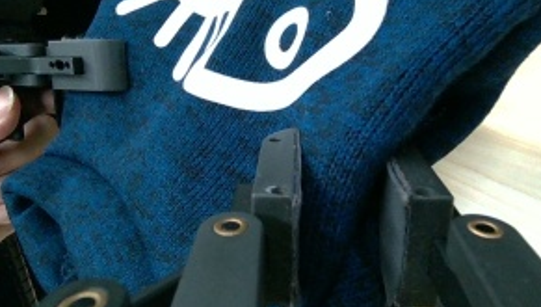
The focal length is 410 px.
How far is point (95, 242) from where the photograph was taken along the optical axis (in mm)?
150

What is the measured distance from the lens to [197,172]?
135mm

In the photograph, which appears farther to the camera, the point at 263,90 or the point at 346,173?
the point at 263,90

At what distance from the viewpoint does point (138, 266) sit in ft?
0.473

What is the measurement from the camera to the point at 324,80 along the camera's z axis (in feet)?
0.315

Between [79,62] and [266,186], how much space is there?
157 millimetres

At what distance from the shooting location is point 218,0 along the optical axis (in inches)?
6.70

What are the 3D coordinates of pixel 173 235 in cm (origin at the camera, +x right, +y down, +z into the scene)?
(-3.1, 2.7, 13.6)

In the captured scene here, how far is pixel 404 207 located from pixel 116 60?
16.2cm

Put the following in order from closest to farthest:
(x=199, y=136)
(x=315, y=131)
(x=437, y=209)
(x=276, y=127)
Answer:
(x=437, y=209) < (x=315, y=131) < (x=276, y=127) < (x=199, y=136)

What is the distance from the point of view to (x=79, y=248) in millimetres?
152

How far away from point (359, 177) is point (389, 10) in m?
0.041

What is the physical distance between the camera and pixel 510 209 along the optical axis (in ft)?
0.970

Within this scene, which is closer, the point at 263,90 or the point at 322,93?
the point at 322,93

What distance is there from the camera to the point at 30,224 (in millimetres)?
183

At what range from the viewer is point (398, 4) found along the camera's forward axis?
0.090 meters

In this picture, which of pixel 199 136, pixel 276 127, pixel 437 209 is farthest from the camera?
pixel 199 136

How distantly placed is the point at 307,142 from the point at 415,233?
0.103 feet

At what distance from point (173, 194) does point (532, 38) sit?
0.372 ft

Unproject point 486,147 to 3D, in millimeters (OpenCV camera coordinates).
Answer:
(188, -5, 341)

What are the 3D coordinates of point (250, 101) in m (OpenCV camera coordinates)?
(-0.006, -0.017, 0.128)

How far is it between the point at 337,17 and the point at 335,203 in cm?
5.2
